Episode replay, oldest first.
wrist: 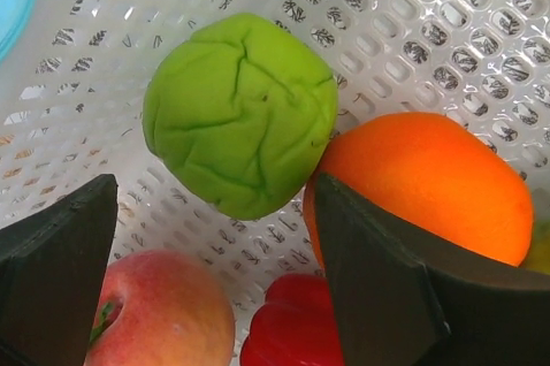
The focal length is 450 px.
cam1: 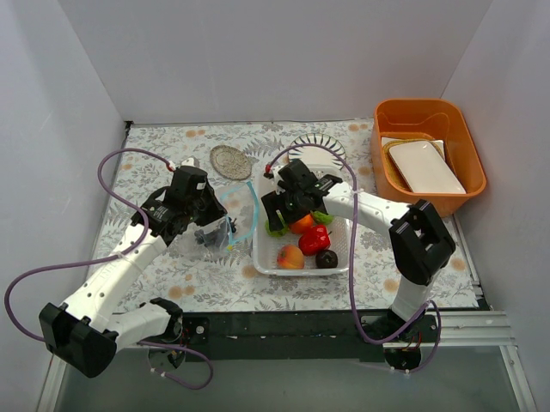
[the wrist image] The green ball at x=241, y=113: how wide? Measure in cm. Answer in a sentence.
I'd put it at 6.2 cm.

